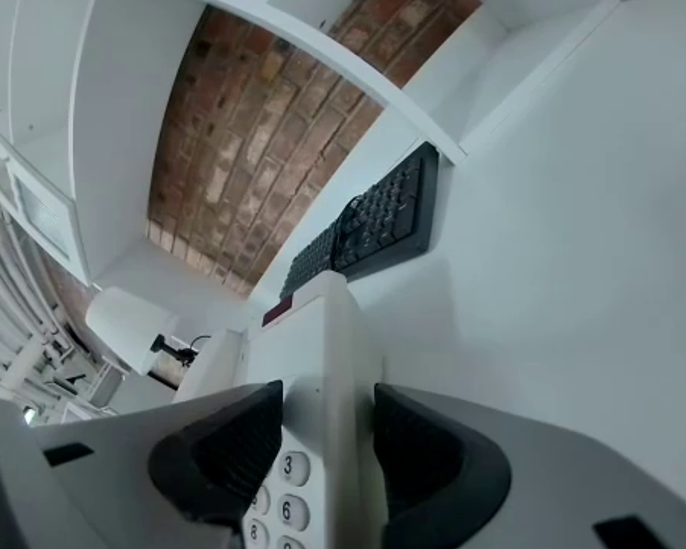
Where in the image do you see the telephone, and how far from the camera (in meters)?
[301,423], 0.093 meters

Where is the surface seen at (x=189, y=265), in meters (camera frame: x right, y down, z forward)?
(-0.519, -0.032, 0.692)

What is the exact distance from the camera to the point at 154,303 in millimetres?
549

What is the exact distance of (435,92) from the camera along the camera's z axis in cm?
33.5

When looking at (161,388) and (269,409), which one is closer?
(269,409)

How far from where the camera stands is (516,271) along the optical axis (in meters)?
0.114

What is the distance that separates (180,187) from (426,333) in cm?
76.5

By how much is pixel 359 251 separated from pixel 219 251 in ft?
2.197

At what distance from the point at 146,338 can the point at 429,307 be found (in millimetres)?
510

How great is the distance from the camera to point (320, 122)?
1.507 ft

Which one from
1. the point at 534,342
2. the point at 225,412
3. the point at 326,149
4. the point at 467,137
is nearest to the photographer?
the point at 225,412

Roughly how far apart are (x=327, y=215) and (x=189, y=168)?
43.9 cm

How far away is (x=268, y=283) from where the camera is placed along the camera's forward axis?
689 mm

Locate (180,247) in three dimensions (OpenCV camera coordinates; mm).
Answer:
(-601, -103, 742)

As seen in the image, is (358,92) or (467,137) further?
(358,92)

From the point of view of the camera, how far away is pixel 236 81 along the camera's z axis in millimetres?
403

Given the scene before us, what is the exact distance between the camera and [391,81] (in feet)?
1.289

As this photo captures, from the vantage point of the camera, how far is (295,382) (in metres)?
0.104
